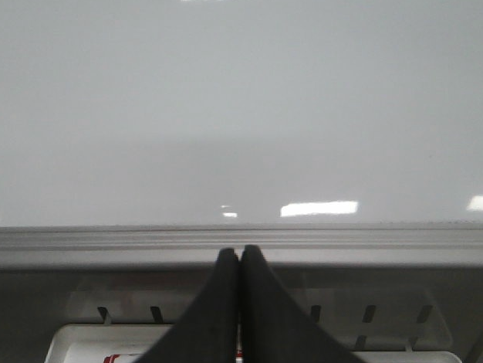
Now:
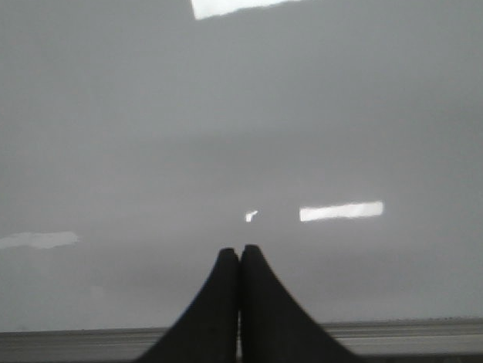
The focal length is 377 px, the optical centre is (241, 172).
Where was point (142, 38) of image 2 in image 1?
out of view
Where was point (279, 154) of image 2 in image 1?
[258, 11]
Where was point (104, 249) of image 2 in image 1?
[28, 119]
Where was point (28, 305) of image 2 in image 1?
out of view
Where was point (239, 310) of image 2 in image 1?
on the gripper
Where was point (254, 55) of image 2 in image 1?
out of view
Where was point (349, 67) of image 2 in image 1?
out of view
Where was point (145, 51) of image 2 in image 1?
out of view
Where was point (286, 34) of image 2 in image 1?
out of view
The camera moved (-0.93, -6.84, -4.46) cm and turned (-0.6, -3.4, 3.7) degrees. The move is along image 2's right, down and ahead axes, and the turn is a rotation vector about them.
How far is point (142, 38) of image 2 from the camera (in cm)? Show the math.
In image 1: out of view, so can't triangulate
Depth ≈ 23.6 cm
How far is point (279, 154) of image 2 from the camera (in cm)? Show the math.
In image 1: (258, 11)
Lens distortion: small
With the camera's turn undone = (258, 11) rotated by (0.6, 3.4, -3.7) degrees = (270, 4)
Shift in y = 4 − 154 = -150 px
Pixels from centre = 4 − 172 = -168 px
Depth = (focal length × move down − pixels from centre × move ahead) / shift = (377 × (-6.84) − (-168) × (-4.46)) / (-150) = (-2578.68 − 749.28) / (-150) = -3327.96 / (-150) = 22.2 cm
